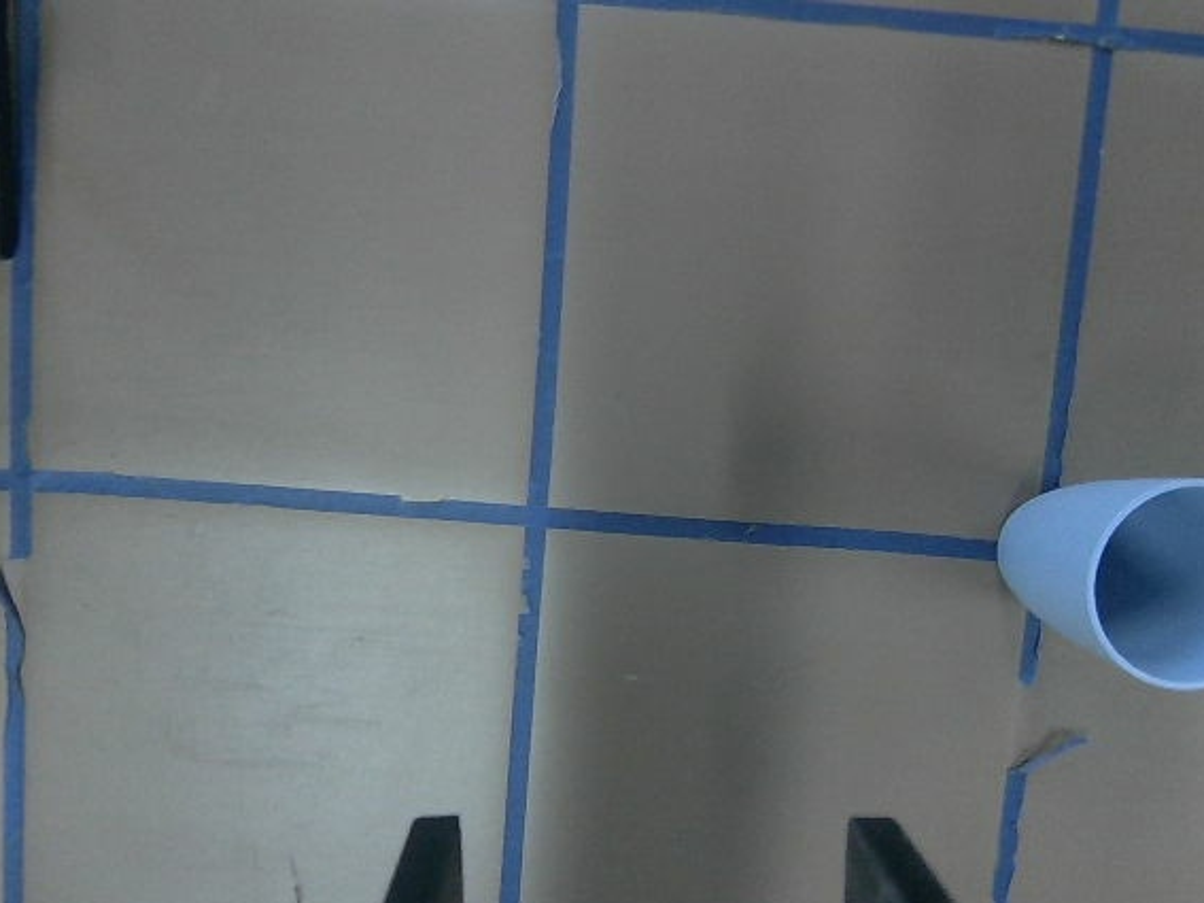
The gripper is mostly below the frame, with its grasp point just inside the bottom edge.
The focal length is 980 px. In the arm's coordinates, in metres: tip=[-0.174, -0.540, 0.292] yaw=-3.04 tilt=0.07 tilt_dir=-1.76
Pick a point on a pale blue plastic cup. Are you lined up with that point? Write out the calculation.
Pale blue plastic cup: at (1132, 564)
Where the gripper would land: (593, 605)
Error right in the image ~ 0.249 m
Error up in the image ~ 0.017 m
Image right, in the arm's axes = (cos(yaw), sin(yaw)) = (cos(-3.04), sin(-3.04)) = (-0.995, -0.101)
Image up, in the arm's axes = (-sin(yaw), cos(yaw)) = (0.101, -0.995)
Move = error right * image right + error up * image up = 0.249 * (-0.995, -0.101) + 0.017 * (0.101, -0.995) = (-0.246, -0.042) m
Goal = tip + move = (-0.174, -0.540) + (-0.246, -0.042) = (-0.420, -0.582) m
Distance to move = sqrt((-0.246)**2 + (-0.042)**2) = 0.250 m
Lined up (within 0.02 m)? 0.250 >= 0.02, so no
